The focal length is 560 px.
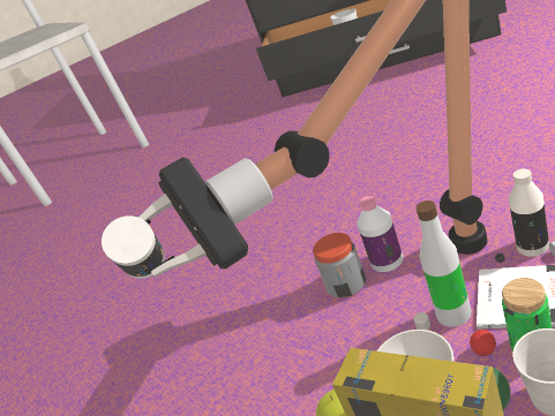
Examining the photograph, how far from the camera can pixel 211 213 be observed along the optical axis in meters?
0.73

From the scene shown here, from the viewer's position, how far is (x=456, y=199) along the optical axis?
1.00m

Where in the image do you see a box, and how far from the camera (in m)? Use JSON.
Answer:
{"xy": [425, 413], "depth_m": 0.656}

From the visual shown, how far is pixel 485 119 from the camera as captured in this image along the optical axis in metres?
1.44

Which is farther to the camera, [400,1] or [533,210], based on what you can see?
[533,210]

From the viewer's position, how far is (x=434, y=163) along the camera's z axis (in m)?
1.35

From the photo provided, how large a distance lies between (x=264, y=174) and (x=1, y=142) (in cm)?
138.2

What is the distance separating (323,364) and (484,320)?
0.28 metres

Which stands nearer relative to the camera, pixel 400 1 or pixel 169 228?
pixel 400 1

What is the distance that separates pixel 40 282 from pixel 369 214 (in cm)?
94.0

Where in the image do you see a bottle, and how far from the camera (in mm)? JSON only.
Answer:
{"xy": [442, 269], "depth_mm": 851}

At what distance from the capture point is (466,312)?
0.91 meters

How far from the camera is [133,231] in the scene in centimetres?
67.8

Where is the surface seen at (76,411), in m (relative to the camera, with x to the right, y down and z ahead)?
(-0.357, 0.368, 1.099)

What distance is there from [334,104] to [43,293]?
1037 millimetres

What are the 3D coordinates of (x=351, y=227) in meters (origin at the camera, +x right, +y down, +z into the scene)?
(0.167, 0.044, 1.257)

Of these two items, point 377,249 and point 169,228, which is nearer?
point 377,249

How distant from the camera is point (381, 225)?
103.9cm

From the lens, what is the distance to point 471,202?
38.90 inches

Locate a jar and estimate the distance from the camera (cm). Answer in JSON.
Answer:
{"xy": [339, 265], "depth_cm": 102.9}
